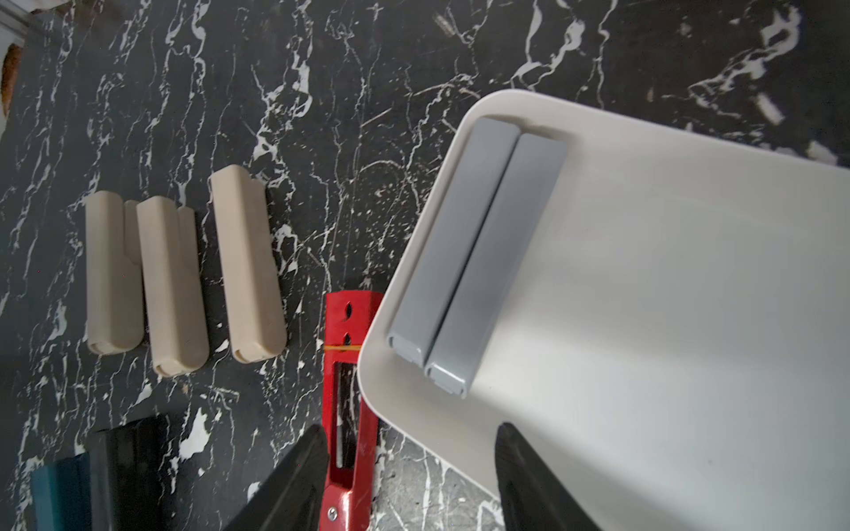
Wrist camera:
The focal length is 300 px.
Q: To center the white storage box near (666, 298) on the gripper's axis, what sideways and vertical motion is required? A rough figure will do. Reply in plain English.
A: Relative to where the gripper currently aims, the white storage box near (666, 298) lies 138mm right and 0mm up.
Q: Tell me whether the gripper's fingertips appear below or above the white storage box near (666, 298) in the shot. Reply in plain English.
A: In the shot, the gripper's fingertips are below the white storage box near (666, 298).
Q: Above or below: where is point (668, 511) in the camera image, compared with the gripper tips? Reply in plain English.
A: In the camera image, point (668, 511) is below the gripper tips.
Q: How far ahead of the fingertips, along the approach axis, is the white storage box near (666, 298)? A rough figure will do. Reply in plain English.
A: Along the gripper's pointing direction, the white storage box near (666, 298) lies ahead of the fingertips by 79mm.
